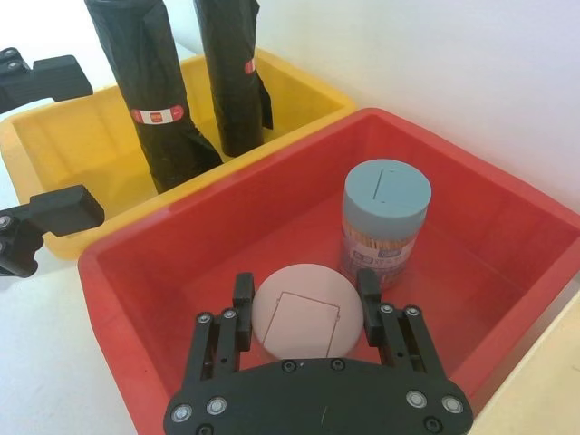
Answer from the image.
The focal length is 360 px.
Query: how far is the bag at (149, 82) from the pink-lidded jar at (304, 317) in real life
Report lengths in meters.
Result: 0.167 m
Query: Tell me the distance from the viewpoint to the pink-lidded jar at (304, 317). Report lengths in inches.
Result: 6.0 in
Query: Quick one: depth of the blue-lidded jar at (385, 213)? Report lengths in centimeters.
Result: 18.7 cm
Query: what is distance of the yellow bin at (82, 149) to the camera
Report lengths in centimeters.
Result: 32.1 cm
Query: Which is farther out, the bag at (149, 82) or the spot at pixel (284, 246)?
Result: The spot at pixel (284, 246)
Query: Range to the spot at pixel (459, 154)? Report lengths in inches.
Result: 9.4 in
